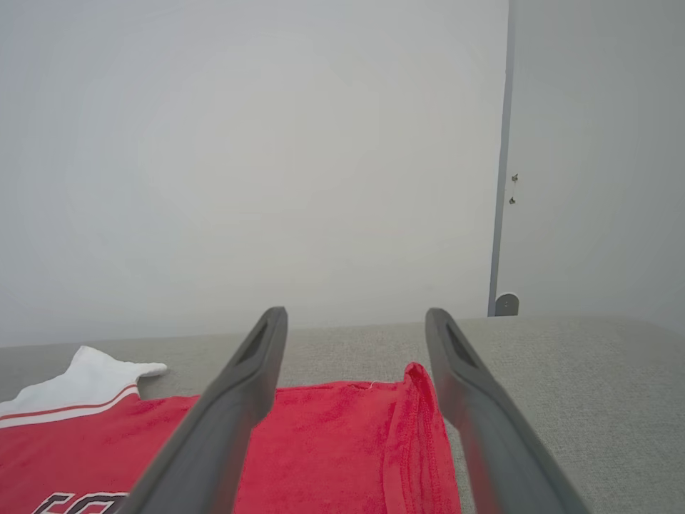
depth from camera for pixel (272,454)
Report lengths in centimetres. 26.8 cm
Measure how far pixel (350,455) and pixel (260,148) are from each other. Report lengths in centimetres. 43.5 cm
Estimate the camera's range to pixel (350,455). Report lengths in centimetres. 26.1 cm
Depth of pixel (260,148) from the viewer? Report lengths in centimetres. 53.4 cm
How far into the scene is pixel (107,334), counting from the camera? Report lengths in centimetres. 67.8 cm
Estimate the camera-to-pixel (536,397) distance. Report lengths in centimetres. 29.4 cm
